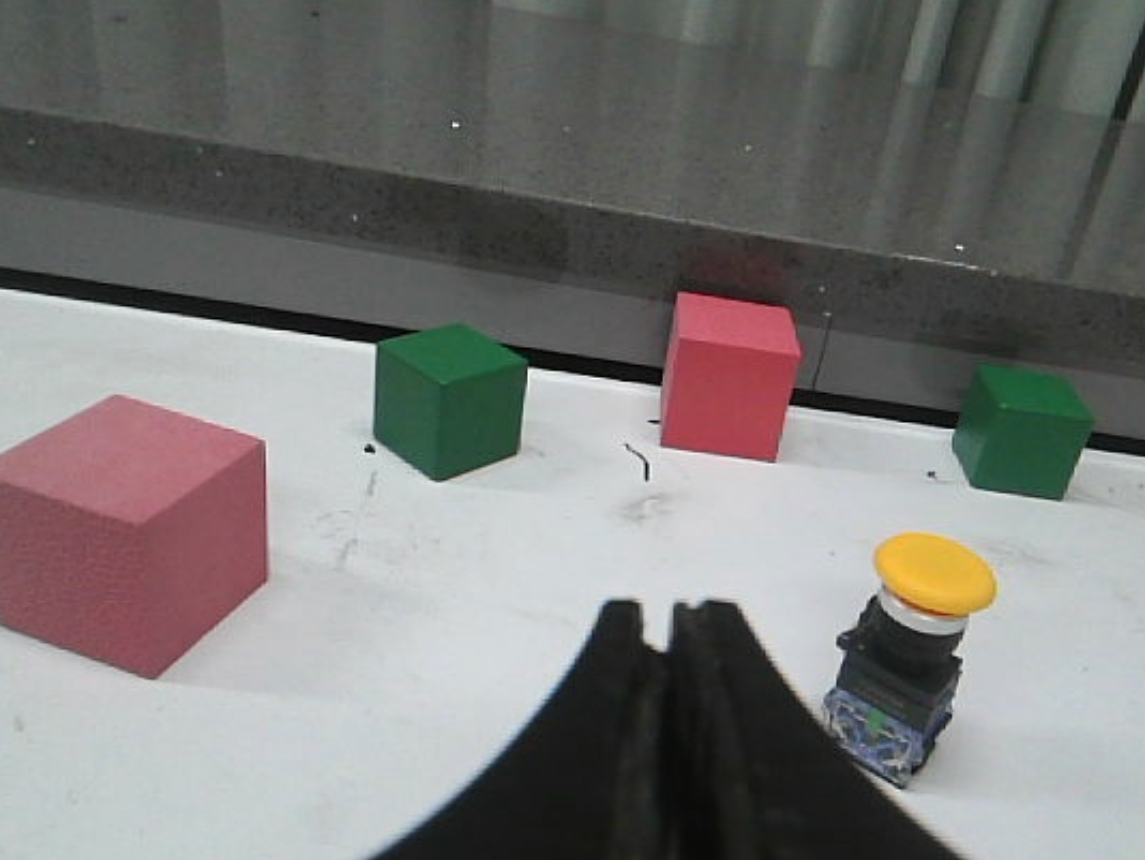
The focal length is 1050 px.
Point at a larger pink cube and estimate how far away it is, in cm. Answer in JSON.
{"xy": [129, 511], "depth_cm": 30.7}
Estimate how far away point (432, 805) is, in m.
0.30
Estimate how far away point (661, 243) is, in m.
0.54
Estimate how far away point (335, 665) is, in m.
0.35
